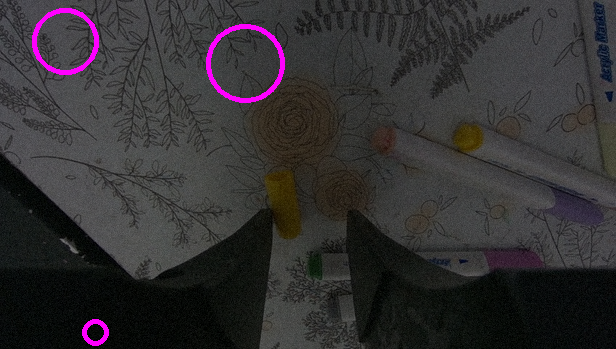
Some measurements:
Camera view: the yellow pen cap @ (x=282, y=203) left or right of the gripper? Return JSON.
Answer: {"estimate": "left"}
